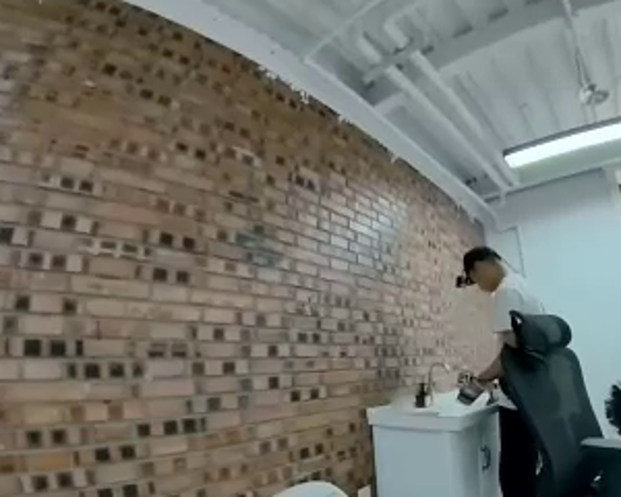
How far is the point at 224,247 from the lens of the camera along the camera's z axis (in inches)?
49.08

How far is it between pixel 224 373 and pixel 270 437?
307 millimetres

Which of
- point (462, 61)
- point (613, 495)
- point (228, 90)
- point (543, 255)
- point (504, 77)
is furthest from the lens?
point (543, 255)

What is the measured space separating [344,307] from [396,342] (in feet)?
1.402

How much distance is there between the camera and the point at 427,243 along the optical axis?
2.156m

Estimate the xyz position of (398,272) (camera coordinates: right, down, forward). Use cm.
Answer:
(52.3, 13.1, 185.5)

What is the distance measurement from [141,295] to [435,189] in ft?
7.238

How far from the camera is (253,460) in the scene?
3.321ft

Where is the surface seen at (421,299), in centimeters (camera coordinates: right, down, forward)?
(71.1, 31.3, 194.0)

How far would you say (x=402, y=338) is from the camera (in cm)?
170.8

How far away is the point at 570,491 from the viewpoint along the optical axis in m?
0.550

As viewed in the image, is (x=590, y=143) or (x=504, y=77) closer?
(x=590, y=143)

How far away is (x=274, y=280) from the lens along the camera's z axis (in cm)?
132.9

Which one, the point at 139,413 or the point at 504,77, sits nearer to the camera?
the point at 139,413

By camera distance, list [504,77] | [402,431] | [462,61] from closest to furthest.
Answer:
[402,431] < [462,61] < [504,77]

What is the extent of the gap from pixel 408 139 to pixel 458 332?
56.95 inches

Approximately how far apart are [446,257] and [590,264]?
4.517 ft

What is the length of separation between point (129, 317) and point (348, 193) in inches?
47.92

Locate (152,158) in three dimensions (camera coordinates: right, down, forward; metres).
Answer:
(-0.571, -0.336, 1.172)

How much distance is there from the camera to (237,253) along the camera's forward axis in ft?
4.159

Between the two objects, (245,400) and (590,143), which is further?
(590,143)

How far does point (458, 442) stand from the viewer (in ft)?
3.347

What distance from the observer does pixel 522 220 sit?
2.675 m
